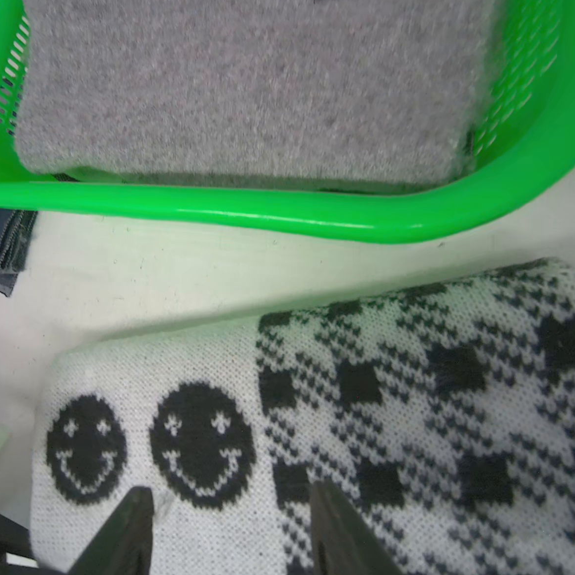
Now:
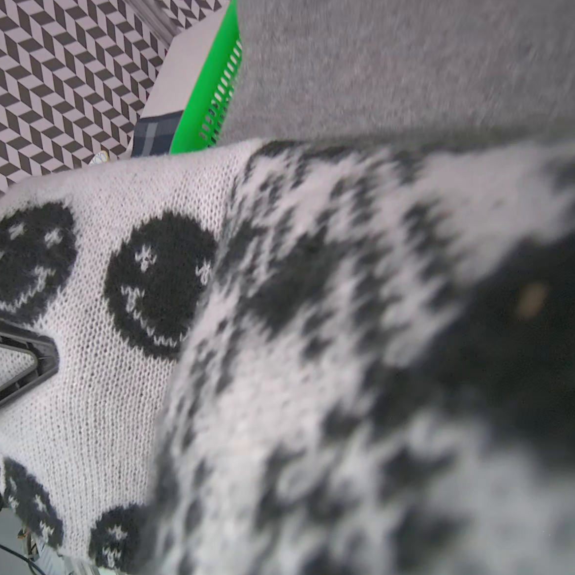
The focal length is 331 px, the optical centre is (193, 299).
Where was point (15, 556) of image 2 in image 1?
out of view
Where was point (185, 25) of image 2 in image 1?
out of view
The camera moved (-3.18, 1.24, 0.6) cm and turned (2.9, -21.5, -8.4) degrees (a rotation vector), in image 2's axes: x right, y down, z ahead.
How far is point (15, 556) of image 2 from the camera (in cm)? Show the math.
Match in image 1: out of view, so can't triangulate
Depth by eye ≈ 44.6 cm
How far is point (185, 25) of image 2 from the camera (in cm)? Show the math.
Match in image 1: out of view, so can't triangulate
Depth by eye ≈ 68.2 cm
